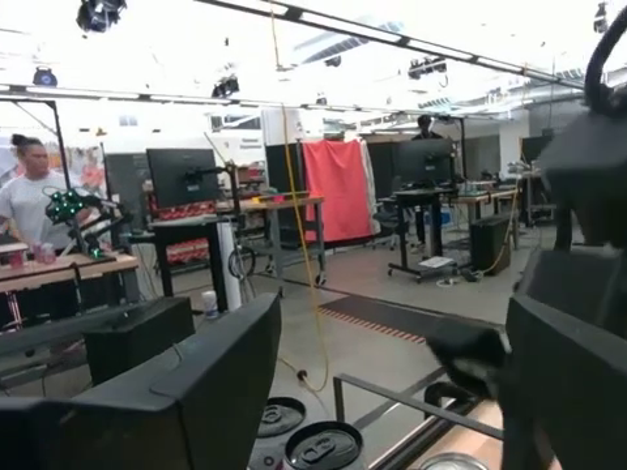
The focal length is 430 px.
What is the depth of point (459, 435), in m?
0.60
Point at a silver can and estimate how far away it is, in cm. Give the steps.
Location: (324, 448)
Opposite edges: (286, 445), (362, 445)
Size in pixels = 362 − 286 = 76 px
Physical size ≈ 5.2 cm
Distance from the camera = focal length × physical size / size in pixels = 430 × 5.2 / 76 = 29.4 cm
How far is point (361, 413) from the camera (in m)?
2.17
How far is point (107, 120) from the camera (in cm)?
457.7
